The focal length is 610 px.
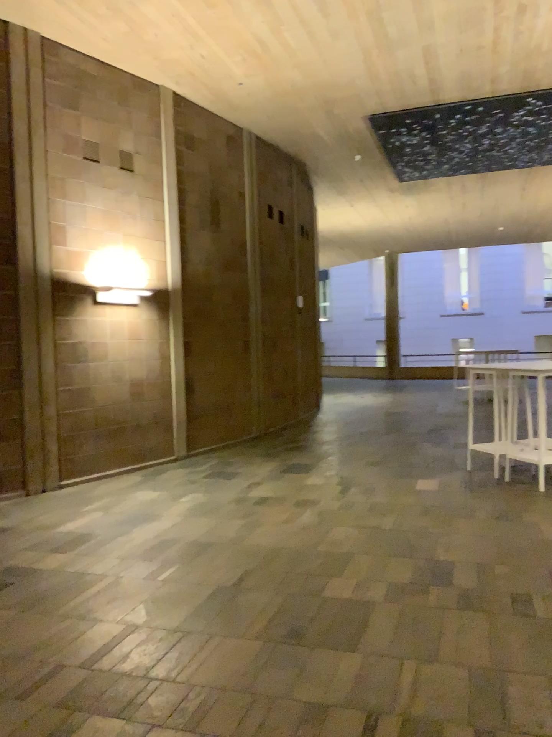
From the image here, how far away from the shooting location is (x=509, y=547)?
4.19 m

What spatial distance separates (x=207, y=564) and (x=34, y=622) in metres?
1.13

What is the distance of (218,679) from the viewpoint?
268 cm

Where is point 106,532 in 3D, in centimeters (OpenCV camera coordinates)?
(-132, 135, 481)

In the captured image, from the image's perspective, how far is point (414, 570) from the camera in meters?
3.85

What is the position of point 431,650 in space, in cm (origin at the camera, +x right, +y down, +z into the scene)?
(73, 135, 286)

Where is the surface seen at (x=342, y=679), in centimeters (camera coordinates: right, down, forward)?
(29, 137, 265)

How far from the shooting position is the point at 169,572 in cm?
393

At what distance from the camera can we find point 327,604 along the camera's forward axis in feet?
11.1

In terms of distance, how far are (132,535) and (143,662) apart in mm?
1928

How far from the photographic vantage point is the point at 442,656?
2807 mm

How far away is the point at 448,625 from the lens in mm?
3107

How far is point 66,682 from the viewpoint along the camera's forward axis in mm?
2705

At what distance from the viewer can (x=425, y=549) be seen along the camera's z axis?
4191 mm
